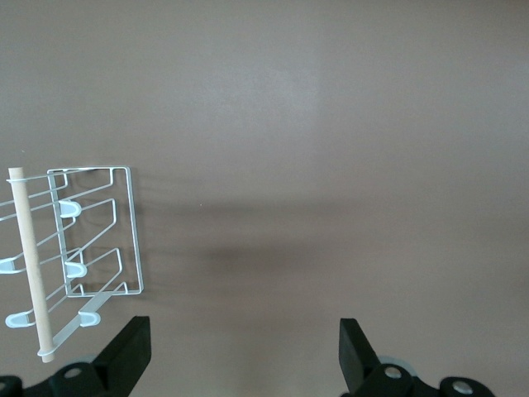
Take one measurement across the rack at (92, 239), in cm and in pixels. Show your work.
Actual size: about 26.1 cm
Opposite edges: (69, 168), (72, 333)
Apparent size = sqrt((72 - 69)^2 + (333 - 168)^2) = 165 px
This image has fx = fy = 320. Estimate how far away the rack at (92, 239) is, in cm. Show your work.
Depth = focal length * actual size / apparent size = 320 * 26.1 / 165 = 50.6 cm
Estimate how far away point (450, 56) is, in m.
0.510
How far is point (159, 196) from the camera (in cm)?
54.4
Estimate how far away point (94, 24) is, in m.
0.489
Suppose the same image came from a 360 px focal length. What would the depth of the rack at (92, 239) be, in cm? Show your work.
Depth = focal length * actual size / apparent size = 360 * 26.1 / 165 = 56.9 cm
